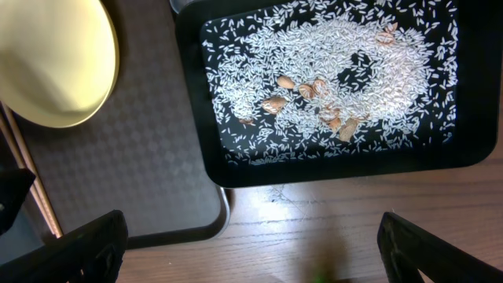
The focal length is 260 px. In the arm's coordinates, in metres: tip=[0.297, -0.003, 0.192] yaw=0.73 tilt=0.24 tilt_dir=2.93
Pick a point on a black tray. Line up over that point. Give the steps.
Black tray: at (470, 146)
Going straight down, the gripper lands at: (275, 130)
Offset right in the picture ≈ 0.194 m
Offset up in the picture ≈ -0.007 m
Picture right, in the arm's axes = (cos(yaw), sin(yaw)) = (cos(0.73), sin(0.73)) = (0.745, 0.667)
Picture up, in the arm's axes = (-sin(yaw), cos(yaw)) = (-0.667, 0.745)
Move = offset right * picture right + offset up * picture up = 0.194 * (0.745, 0.667) + (-0.007) * (-0.667, 0.745) = (0.149, 0.124) m
New position = tip + move = (0.297, -0.003) + (0.149, 0.124) = (0.446, 0.121) m
Length of the move = sqrt(0.149^2 + 0.124^2) = 0.194 m
Lined up already (within 0.02 m)? 0.194 >= 0.02, so no
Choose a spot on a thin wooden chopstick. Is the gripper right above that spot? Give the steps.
Thin wooden chopstick: at (53, 223)
Going straight down, the gripper lands at: (275, 130)
Offset right in the picture ≈ -0.326 m
Offset up in the picture ≈ -0.154 m
Picture right, in the arm's axes = (cos(yaw), sin(yaw)) = (cos(0.73), sin(0.73)) = (0.745, 0.667)
Picture up, in the arm's axes = (-sin(yaw), cos(yaw)) = (-0.667, 0.745)
Move = offset right * picture right + offset up * picture up = -0.326 * (0.745, 0.667) + (-0.154) * (-0.667, 0.745) = (-0.140, -0.332) m
New position = tip + move = (0.297, -0.003) + (-0.140, -0.332) = (0.157, -0.335) m
Length of the move = sqrt((-0.140)^2 + (-0.332)^2) = 0.360 m
Lined up (within 0.02 m)? 0.360 >= 0.02, so no
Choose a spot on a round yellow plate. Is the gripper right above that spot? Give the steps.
Round yellow plate: at (58, 38)
Going straight down, the gripper lands at: (275, 130)
Offset right in the picture ≈ -0.259 m
Offset up in the picture ≈ 0.102 m
Picture right, in the arm's axes = (cos(yaw), sin(yaw)) = (cos(0.73), sin(0.73)) = (0.745, 0.667)
Picture up, in the arm's axes = (-sin(yaw), cos(yaw)) = (-0.667, 0.745)
Move = offset right * picture right + offset up * picture up = -0.259 * (0.745, 0.667) + 0.102 * (-0.667, 0.745) = (-0.261, -0.097) m
New position = tip + move = (0.297, -0.003) + (-0.261, -0.097) = (0.036, -0.100) m
Length of the move = sqrt((-0.261)^2 + (-0.097)^2) = 0.278 m
Lined up (within 0.02 m)? 0.278 >= 0.02, so no
